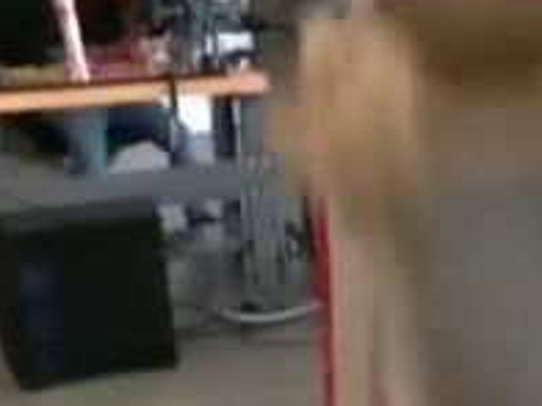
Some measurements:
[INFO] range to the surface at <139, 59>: 10 feet
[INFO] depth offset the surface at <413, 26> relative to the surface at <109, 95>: -9 feet
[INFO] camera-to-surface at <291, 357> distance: 9 feet
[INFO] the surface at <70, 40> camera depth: 9 feet
